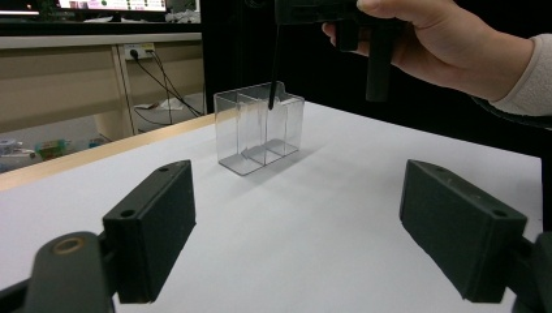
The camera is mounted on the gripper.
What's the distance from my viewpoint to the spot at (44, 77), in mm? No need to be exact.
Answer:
1262 millimeters
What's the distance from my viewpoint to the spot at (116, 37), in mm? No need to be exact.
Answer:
1308 millimeters
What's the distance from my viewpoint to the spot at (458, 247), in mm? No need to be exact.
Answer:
75 millimeters
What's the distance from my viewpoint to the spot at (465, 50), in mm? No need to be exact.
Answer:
250 millimeters
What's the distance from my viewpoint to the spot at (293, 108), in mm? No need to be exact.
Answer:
412 millimeters
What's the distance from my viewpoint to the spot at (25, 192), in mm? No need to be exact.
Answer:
331 millimeters
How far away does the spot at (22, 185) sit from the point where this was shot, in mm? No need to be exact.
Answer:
343 millimeters
